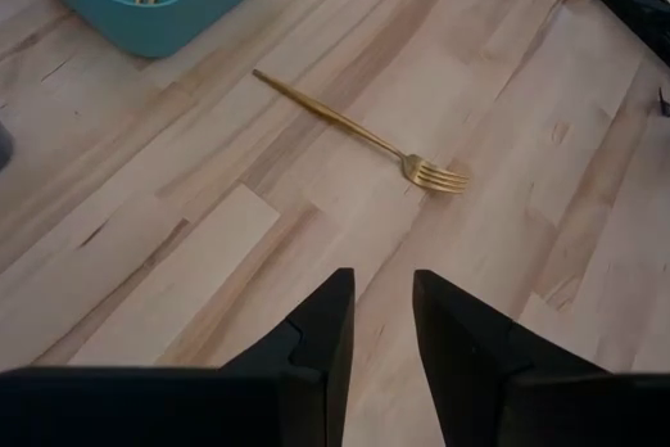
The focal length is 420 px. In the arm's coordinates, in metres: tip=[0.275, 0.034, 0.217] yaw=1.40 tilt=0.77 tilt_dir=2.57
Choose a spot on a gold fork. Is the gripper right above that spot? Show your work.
Gold fork: pixel (416, 170)
Where the gripper would land: (260, 342)
Offset right in the picture: about 0.130 m
Offset up in the picture: about 0.157 m
Picture right, in the arm's axes = (cos(yaw), sin(yaw)) = (cos(1.40), sin(1.40)) = (0.170, 0.985)
Picture up, in the arm's axes = (-sin(yaw), cos(yaw)) = (-0.985, 0.170)
Move = offset right * picture right + offset up * picture up = 0.130 * (0.170, 0.985) + 0.157 * (-0.985, 0.170) = (-0.133, 0.155) m
Target = tip + move = (0.275, 0.034) + (-0.133, 0.155) = (0.142, 0.189) m
Length of the move = sqrt((-0.133)^2 + 0.155^2) = 0.204 m
Lined up (within 0.02 m)? 0.204 >= 0.02, so no
